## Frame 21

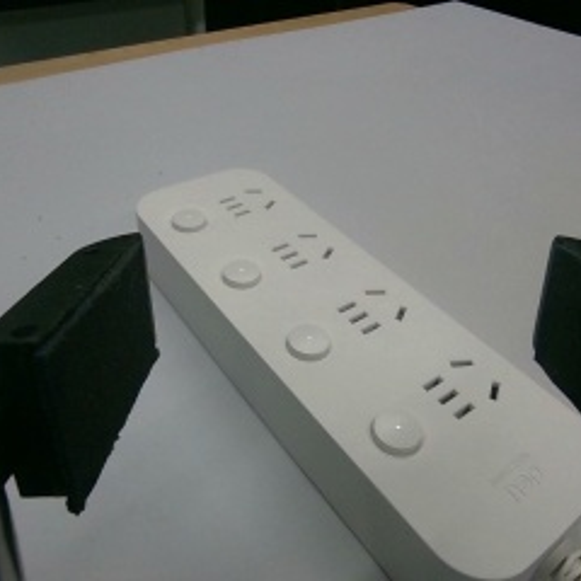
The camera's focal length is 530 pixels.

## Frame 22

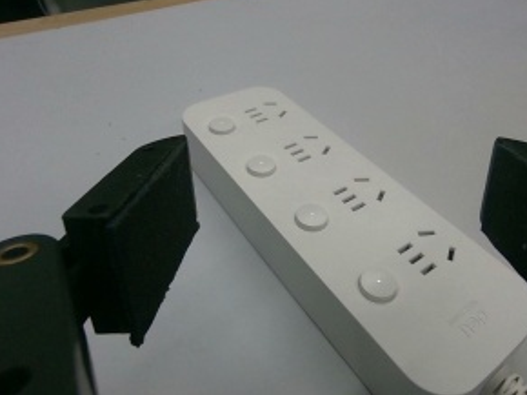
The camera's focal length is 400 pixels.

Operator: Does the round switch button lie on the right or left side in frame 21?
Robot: right
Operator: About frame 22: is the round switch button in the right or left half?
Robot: right
